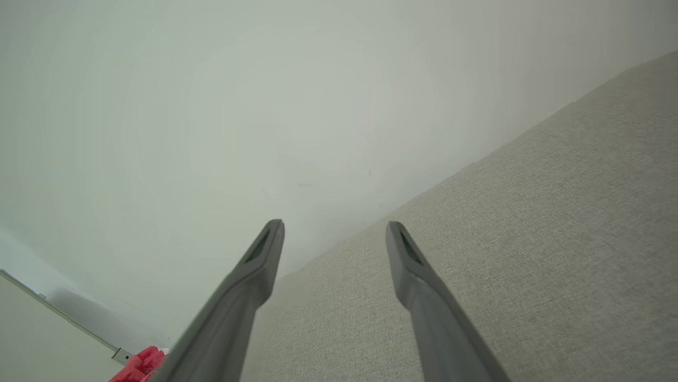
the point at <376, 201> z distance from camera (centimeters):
67.3
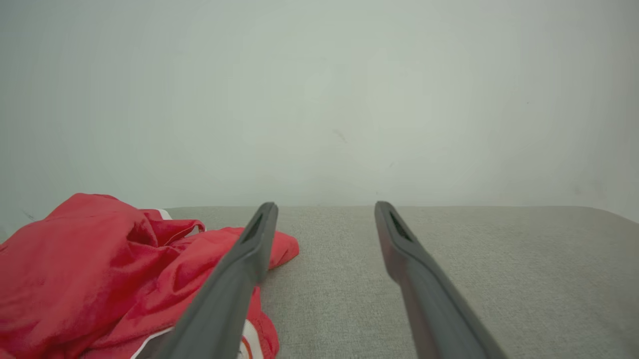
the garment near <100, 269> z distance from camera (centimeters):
15.5
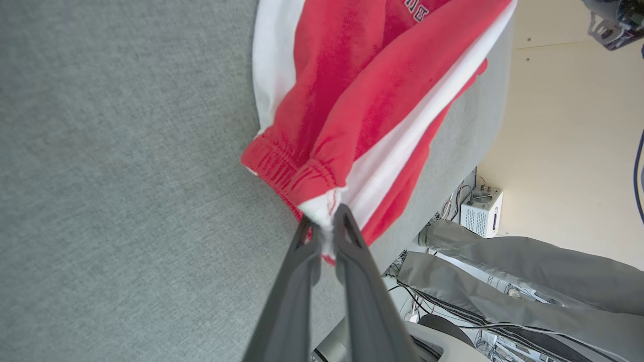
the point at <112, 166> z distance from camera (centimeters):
11.5
